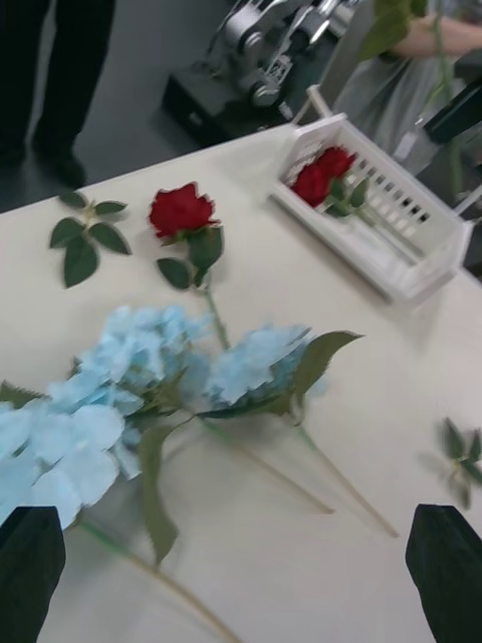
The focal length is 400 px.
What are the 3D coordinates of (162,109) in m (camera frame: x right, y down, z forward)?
(-0.427, -1.187, 2.180)

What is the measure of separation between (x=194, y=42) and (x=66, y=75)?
1986 millimetres

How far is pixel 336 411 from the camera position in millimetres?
515

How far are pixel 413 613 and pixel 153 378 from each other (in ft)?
1.20

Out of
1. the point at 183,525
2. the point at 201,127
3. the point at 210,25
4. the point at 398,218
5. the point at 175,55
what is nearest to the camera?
the point at 183,525

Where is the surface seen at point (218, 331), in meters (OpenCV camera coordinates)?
(-0.026, 0.012, 0.500)

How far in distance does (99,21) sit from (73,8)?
83mm

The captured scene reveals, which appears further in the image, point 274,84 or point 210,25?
point 210,25

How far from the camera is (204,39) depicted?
9.914 ft

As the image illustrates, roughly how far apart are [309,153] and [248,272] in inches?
13.58

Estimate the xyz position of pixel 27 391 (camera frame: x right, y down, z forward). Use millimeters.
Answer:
(-191, 63, 354)

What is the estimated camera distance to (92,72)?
1392 mm

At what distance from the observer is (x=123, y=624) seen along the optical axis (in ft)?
0.97

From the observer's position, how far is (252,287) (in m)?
0.57

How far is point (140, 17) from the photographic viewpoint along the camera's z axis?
2.72m

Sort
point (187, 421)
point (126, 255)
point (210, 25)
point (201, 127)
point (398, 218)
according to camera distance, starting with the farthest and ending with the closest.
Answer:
point (210, 25) > point (201, 127) > point (398, 218) > point (126, 255) > point (187, 421)

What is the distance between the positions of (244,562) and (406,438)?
29.8 cm

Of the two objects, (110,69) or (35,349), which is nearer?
(35,349)

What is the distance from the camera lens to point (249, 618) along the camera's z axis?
0.34m

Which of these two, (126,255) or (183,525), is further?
(126,255)

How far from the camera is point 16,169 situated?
59.07 inches

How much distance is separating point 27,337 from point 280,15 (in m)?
2.12

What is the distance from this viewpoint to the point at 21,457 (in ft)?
0.79
